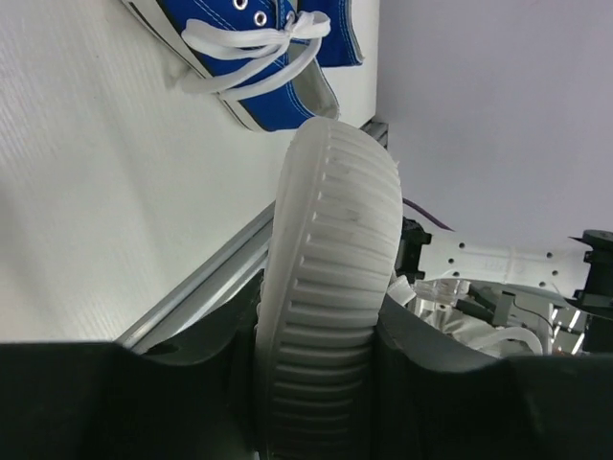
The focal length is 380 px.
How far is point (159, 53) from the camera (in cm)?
25.1
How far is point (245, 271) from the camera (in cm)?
41.0
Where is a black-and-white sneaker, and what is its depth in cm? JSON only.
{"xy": [329, 279], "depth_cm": 8.9}
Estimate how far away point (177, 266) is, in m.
0.32
